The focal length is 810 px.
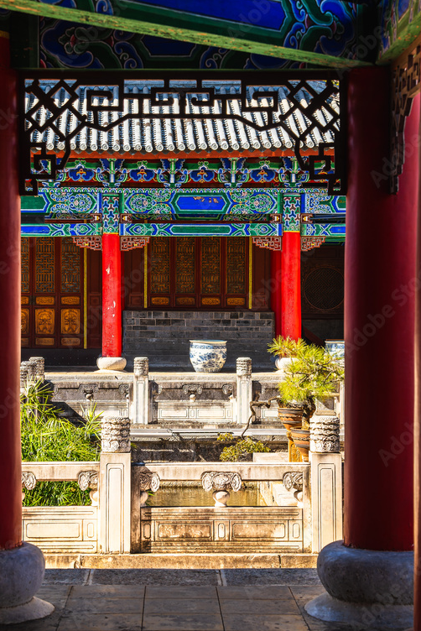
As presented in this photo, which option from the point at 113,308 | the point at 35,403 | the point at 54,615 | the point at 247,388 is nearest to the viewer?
the point at 54,615

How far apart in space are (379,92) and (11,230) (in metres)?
1.85

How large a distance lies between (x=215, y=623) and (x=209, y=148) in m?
9.41

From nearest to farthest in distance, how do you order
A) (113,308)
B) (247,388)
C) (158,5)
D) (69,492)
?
(158,5) < (69,492) < (247,388) < (113,308)

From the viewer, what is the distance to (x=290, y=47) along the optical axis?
347cm

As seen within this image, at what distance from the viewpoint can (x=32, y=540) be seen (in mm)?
5988

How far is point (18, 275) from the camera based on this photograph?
3989mm

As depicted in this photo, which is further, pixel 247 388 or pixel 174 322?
pixel 174 322

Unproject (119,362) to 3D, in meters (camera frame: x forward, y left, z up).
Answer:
(13.54, 1.52, -0.79)

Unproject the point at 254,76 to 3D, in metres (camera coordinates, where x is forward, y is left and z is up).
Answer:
(3.89, -0.21, 1.14)

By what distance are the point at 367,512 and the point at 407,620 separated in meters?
0.49

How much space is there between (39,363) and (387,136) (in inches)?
319

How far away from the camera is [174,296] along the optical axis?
16.0 meters

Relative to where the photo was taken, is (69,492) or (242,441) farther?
(242,441)

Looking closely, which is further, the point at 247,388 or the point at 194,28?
the point at 247,388

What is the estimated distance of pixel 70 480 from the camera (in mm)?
6306

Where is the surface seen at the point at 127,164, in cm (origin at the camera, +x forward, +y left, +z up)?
(1318, 136, 247)

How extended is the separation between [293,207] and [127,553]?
8.76m

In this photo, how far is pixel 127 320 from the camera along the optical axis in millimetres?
15811

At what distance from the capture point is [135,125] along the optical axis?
13.5 metres

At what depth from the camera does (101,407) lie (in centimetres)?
1115

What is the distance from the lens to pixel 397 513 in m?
3.81

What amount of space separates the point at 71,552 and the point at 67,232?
8.49 m
